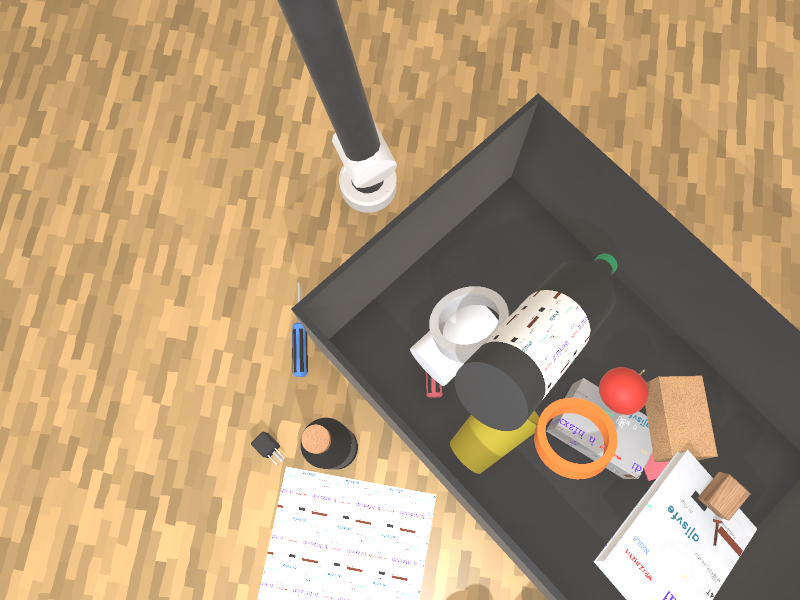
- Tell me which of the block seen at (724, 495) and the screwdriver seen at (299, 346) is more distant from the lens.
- The screwdriver.
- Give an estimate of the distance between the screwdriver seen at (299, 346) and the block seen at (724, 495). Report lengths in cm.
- 56.5 cm.
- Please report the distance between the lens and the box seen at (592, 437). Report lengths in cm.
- 88.7 cm.
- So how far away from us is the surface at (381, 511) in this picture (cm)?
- 93.1 cm.
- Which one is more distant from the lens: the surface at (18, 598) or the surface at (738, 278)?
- The surface at (18, 598).
